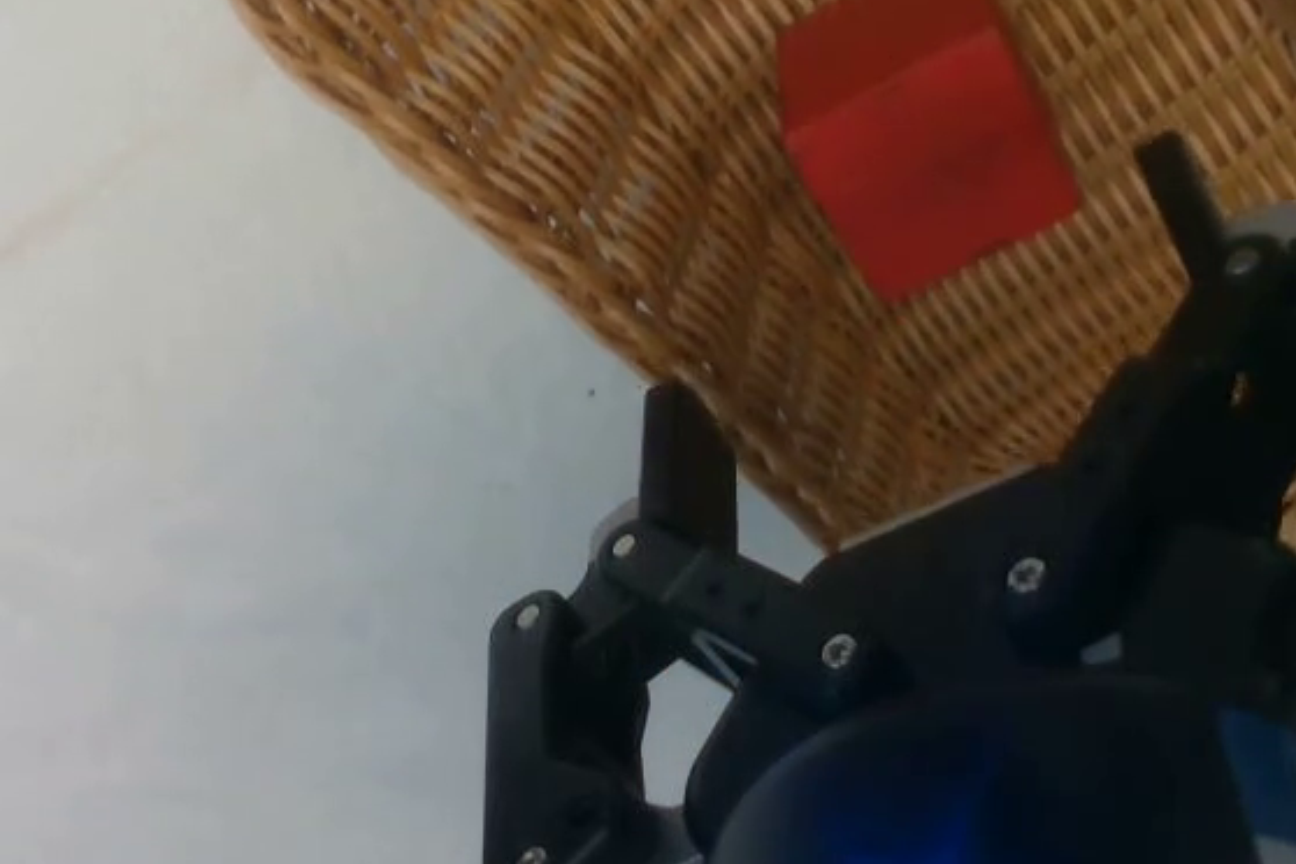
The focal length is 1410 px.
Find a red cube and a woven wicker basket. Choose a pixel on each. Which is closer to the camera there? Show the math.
Red cube: at (920, 128), depth ≈ 29.1 cm
Woven wicker basket: at (560, 63), depth ≈ 32.9 cm
Comparison: 29.1 < 32.9
Answer: red cube
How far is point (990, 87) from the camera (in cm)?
28.4
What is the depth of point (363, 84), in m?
0.29
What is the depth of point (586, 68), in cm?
33.4
